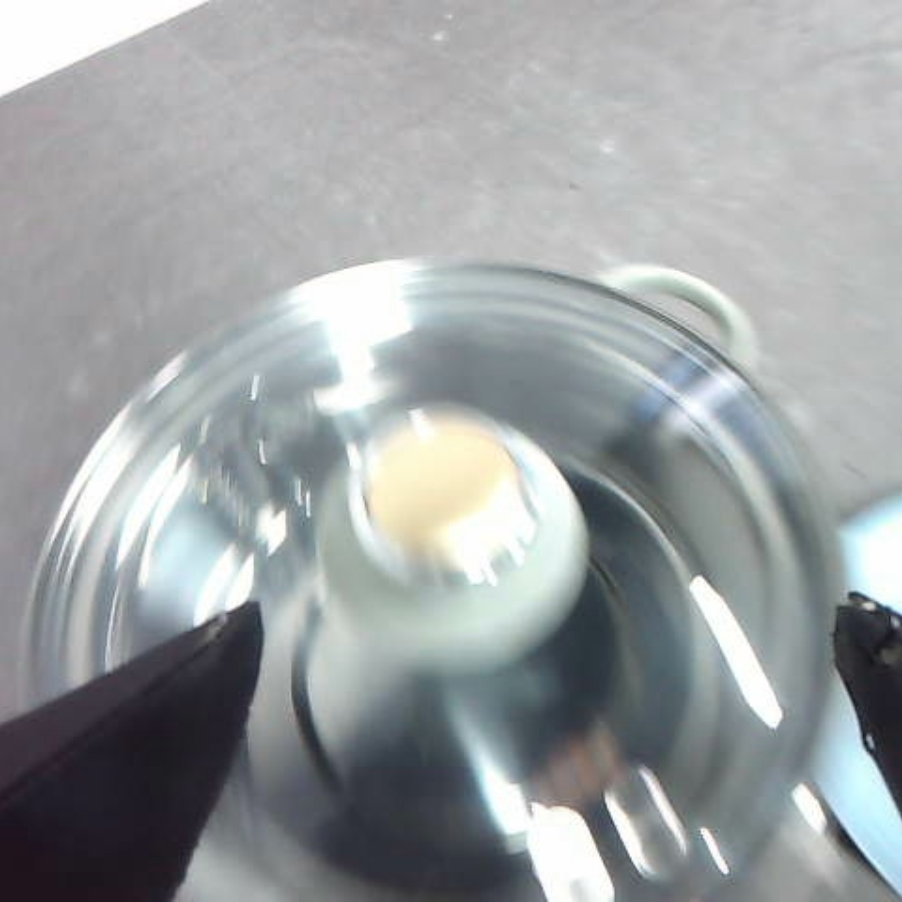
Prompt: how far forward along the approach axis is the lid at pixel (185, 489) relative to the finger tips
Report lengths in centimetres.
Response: About 14.4 cm.

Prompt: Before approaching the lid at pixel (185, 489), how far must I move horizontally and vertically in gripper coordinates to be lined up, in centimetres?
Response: The gripper should go 12.1 cm to the left and 3.8 cm down.

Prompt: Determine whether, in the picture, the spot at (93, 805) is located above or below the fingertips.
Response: In the picture, the spot at (93, 805) is below the fingertips.

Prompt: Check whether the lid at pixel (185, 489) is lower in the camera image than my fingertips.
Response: No.

